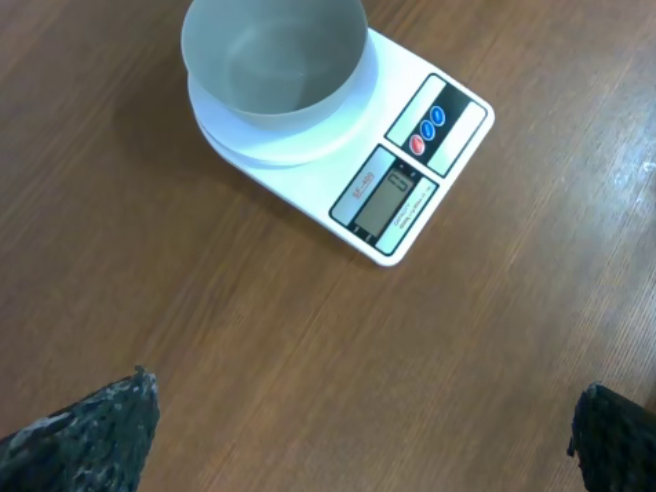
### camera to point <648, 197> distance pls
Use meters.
0.323

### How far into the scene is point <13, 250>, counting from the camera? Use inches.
14.6

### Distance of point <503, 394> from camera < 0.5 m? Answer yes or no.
Yes

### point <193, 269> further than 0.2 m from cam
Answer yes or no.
Yes

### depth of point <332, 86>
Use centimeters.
32.3

